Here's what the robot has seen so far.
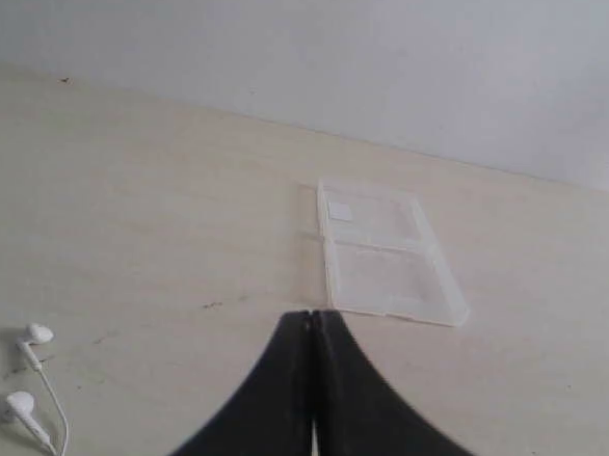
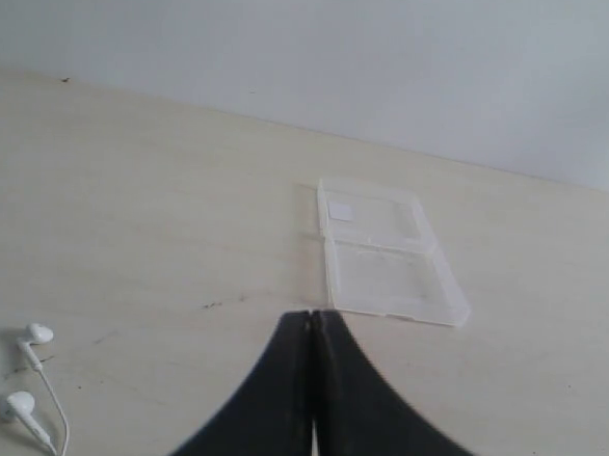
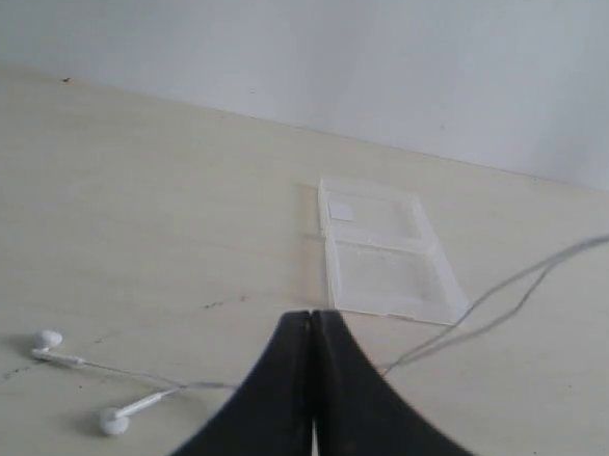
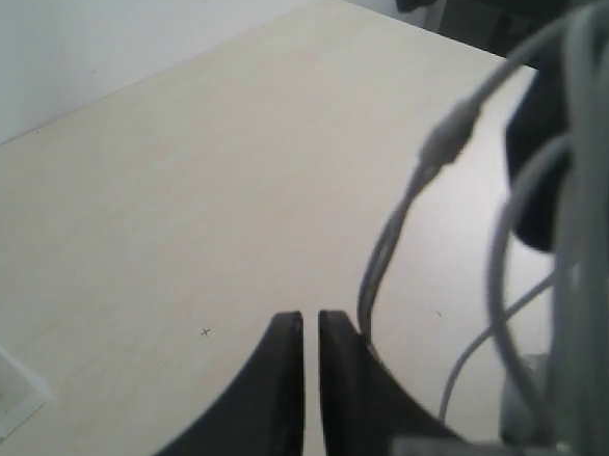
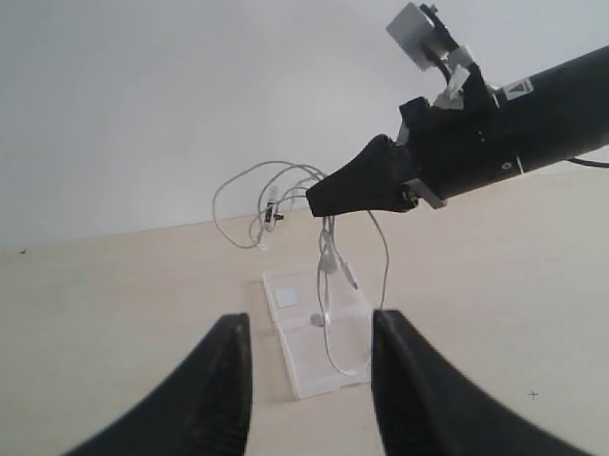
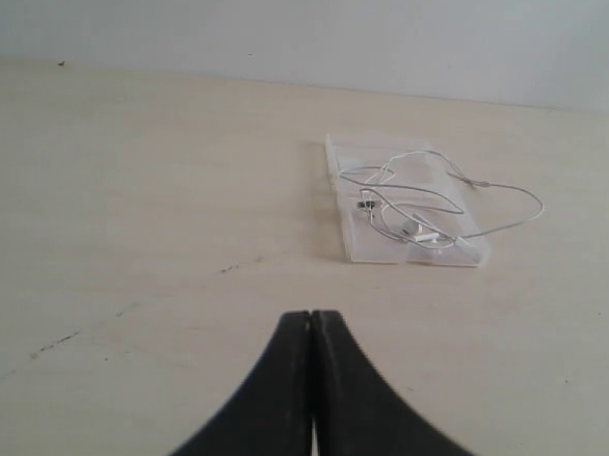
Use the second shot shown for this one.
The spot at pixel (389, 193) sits 583 mm from the camera.
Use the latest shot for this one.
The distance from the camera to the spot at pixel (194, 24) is 608 mm.
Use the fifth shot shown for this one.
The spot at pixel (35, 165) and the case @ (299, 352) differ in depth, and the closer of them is the case @ (299, 352).
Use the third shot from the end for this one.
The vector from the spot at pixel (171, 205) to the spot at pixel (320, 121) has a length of 256 mm.
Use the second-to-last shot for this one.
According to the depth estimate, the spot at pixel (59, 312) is 627 mm from the camera.
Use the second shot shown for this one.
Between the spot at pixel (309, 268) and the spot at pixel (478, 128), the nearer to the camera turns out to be the spot at pixel (309, 268).
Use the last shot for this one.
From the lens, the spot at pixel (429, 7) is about 601 mm away.
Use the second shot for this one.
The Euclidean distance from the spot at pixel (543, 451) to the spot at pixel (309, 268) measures 211 mm.
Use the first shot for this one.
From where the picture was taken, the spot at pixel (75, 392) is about 301 mm away.
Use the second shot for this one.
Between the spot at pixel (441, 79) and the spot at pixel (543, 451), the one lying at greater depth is the spot at pixel (441, 79).
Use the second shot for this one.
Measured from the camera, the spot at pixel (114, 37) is 611 mm away.
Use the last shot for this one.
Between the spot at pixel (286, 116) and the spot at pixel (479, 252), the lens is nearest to the spot at pixel (479, 252).
